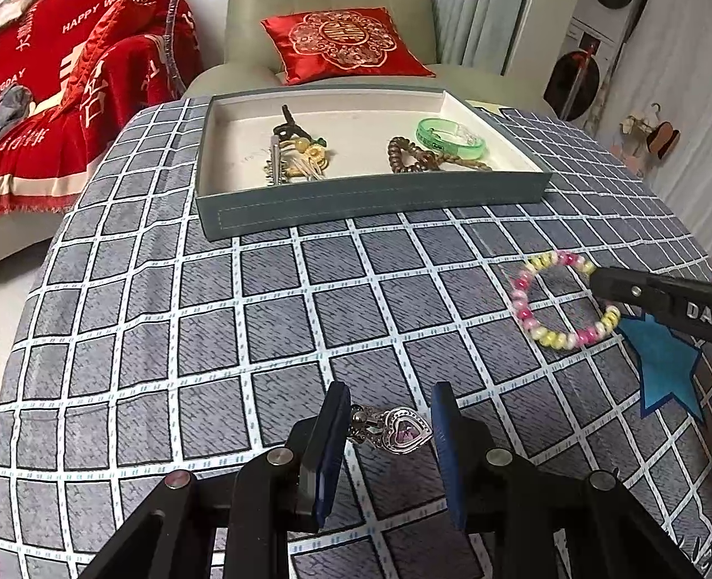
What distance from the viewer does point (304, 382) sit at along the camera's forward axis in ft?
0.515

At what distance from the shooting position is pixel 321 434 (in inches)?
3.32

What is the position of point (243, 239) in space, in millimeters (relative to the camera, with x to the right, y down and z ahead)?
(-74, -33, 217)

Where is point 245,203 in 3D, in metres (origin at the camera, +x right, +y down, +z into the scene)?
(-0.068, -0.052, 0.198)

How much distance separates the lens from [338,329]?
0.178m

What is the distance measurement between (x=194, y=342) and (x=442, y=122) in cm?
33.2

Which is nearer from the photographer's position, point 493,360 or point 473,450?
point 473,450

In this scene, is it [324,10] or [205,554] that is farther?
[324,10]

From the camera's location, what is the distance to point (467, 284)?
207 mm

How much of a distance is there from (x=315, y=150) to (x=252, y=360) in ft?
0.616

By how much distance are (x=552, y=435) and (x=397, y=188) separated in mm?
181

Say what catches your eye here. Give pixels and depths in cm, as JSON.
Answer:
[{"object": "red cushion", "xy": [343, 44], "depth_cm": 76.4}, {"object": "silver heart pendant", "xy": [396, 428], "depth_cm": 12.7}, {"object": "grey jewelry tray", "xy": [370, 197], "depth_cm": 22.7}]

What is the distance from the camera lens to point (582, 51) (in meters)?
1.240

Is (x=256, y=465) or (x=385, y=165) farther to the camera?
(x=385, y=165)

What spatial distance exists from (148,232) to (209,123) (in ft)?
0.445

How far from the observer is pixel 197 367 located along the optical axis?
6.12 inches

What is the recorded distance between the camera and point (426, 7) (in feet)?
3.254

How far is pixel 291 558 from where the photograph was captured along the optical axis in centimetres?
10.4
